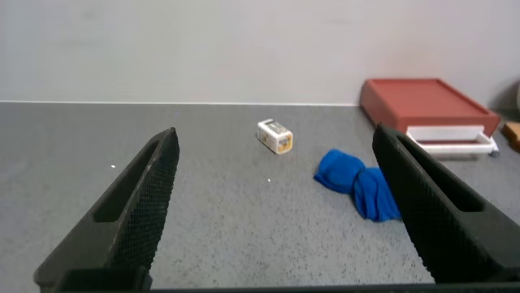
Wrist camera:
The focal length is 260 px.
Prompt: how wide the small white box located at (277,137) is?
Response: 5 cm or so.

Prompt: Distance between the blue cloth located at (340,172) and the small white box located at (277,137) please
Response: Around 14 cm.

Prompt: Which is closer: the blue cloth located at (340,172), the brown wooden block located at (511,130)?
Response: The blue cloth.

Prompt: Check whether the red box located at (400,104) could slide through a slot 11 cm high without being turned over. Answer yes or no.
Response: Yes

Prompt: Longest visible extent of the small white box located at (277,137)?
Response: Best guess, 9 cm.

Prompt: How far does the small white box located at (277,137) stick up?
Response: It stands 4 cm high.

